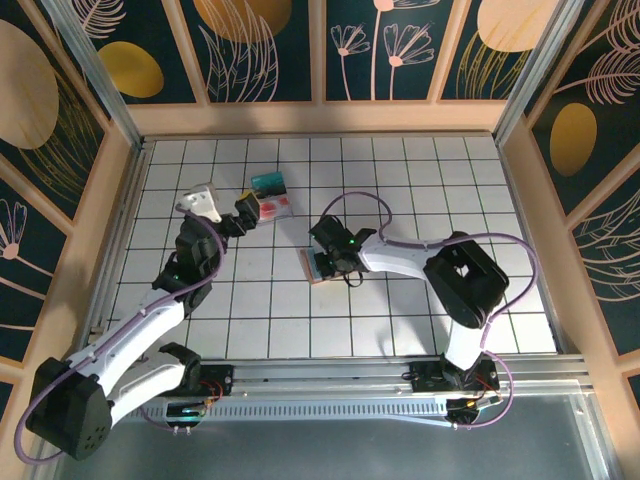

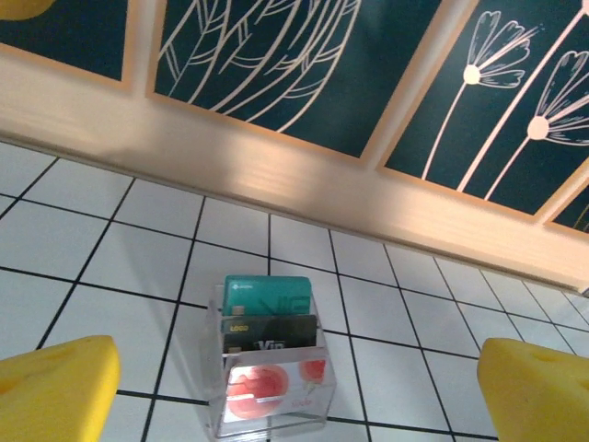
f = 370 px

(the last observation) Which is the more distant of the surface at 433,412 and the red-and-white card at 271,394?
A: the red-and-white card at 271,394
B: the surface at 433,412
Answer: B
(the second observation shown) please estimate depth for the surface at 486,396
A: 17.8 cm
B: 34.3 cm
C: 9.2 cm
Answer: C
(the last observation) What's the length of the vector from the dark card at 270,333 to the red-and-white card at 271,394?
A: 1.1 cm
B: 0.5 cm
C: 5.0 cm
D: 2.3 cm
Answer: C
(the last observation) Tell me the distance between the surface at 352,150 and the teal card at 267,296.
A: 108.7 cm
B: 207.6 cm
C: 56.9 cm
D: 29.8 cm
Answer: D
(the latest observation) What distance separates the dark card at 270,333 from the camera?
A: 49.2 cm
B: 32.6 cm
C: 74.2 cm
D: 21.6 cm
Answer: B
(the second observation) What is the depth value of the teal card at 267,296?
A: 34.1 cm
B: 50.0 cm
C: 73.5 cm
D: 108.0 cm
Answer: A
